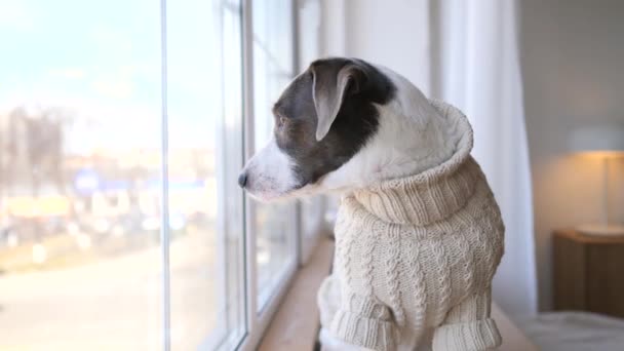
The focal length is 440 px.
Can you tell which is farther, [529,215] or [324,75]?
[529,215]

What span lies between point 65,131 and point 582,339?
159 centimetres

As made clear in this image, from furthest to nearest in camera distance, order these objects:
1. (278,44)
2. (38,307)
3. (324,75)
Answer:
(278,44), (324,75), (38,307)

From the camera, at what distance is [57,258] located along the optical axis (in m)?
0.64

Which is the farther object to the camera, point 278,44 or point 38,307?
point 278,44

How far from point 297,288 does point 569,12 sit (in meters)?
2.19

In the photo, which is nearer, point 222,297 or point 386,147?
point 386,147

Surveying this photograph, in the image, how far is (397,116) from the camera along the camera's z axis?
0.73m

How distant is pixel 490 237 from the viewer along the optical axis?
0.73 metres

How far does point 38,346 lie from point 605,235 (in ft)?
7.93

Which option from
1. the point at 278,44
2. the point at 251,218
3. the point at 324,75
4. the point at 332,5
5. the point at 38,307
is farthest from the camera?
the point at 332,5

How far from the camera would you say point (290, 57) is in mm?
1658

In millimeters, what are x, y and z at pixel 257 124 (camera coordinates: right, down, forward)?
(-170, -157, 1372)

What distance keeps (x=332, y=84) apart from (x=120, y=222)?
52 cm

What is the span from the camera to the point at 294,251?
1.65m

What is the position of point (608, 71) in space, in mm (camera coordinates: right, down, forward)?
(1642, -578, 2457)

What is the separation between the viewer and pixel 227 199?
107 cm

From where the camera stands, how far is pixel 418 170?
0.72 metres

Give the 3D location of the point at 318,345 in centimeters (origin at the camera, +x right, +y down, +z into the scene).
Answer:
(2, 40, 104)

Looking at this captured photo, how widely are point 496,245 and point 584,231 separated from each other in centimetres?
188

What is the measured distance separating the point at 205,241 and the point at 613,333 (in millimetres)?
1409

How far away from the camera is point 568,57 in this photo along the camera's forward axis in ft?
8.06

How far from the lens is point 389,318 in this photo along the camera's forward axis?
2.48ft
